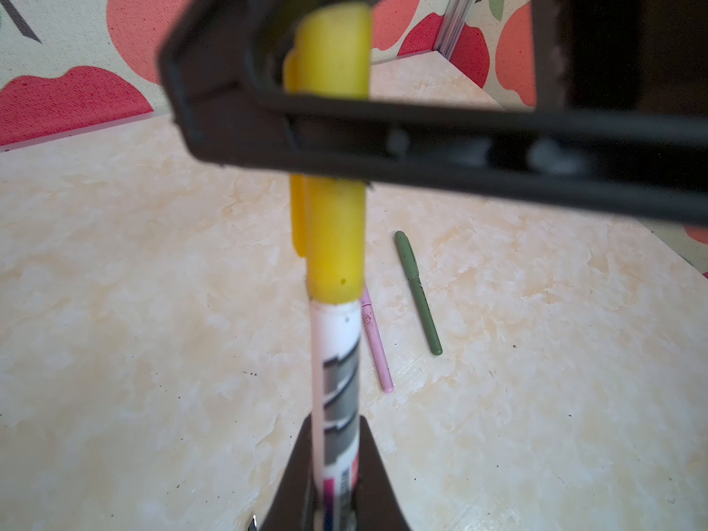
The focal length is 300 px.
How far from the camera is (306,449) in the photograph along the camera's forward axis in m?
0.08

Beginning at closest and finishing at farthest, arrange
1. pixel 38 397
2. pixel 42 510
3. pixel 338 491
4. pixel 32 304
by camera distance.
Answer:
pixel 338 491, pixel 42 510, pixel 38 397, pixel 32 304

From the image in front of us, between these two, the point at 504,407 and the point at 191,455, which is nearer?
the point at 191,455

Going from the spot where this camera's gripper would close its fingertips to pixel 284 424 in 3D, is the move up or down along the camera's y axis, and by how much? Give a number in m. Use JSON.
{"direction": "down", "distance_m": 0.078}

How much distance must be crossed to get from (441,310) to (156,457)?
0.956 ft

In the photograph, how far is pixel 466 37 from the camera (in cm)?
64.7

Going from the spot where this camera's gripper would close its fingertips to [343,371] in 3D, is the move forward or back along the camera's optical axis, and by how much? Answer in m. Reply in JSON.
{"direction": "back", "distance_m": 0.037}

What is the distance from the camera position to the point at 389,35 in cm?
58.6

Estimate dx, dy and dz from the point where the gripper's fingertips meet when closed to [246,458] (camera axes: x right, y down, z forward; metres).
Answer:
(-0.080, 0.096, 0.142)

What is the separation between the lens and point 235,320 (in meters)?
0.28

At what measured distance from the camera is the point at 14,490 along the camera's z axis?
0.644 ft

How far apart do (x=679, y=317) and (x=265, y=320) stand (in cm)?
51.4

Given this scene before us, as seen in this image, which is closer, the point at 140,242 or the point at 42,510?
the point at 42,510

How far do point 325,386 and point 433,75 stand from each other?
0.66 meters

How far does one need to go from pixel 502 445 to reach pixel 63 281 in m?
0.44

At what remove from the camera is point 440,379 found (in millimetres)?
304

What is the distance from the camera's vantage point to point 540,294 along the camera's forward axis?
38.2cm

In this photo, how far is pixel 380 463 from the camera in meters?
0.07

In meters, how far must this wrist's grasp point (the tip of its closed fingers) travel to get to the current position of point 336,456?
0.04

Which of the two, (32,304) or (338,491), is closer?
(338,491)

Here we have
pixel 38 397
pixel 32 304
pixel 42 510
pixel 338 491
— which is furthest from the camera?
pixel 32 304

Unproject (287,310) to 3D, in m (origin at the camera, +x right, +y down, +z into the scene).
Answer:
(-0.070, 0.043, 0.301)

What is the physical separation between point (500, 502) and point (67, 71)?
2.059ft

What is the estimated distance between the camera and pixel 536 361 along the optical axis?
33.7cm

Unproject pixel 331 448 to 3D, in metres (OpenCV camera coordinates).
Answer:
(-0.005, 0.035, 0.062)

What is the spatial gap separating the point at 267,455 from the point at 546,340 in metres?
0.31

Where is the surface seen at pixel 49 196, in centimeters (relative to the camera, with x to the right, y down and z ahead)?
(-33.5, -7.1, 30.1)
